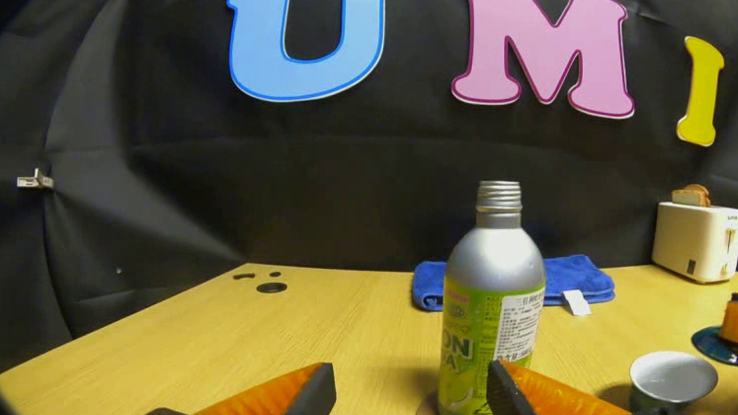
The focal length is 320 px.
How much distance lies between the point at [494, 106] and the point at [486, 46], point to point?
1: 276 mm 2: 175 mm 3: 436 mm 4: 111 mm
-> 4
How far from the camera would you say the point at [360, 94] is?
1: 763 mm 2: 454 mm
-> 2
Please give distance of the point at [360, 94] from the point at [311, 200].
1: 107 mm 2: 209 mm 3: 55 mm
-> 2
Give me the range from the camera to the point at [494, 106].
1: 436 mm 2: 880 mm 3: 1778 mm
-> 1
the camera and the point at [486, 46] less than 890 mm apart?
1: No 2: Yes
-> 2
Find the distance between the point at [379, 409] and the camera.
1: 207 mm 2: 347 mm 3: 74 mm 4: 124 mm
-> 1
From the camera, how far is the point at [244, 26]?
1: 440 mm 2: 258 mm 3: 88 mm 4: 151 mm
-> 1
